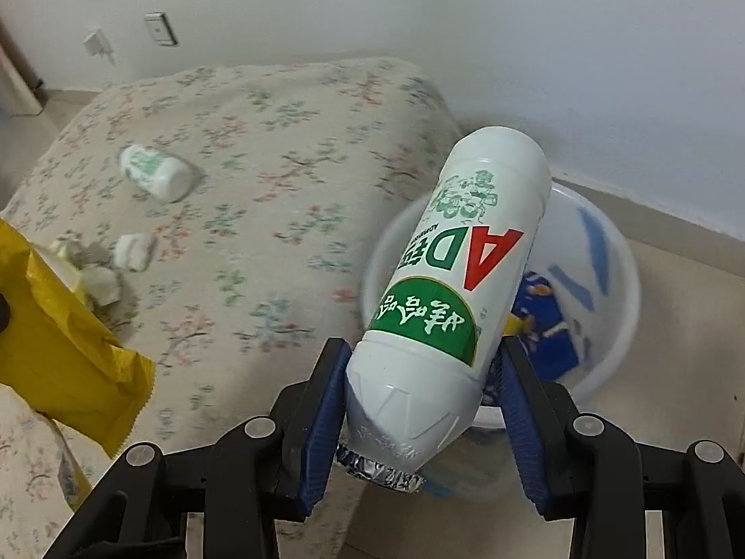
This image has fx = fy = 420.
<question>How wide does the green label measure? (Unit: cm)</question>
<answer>1.6cm.</answer>
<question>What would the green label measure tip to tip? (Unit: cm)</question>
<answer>2.6cm.</answer>
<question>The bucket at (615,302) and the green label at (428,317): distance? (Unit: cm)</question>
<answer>21.8cm.</answer>
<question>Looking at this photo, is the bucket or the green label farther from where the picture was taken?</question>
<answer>The bucket.</answer>
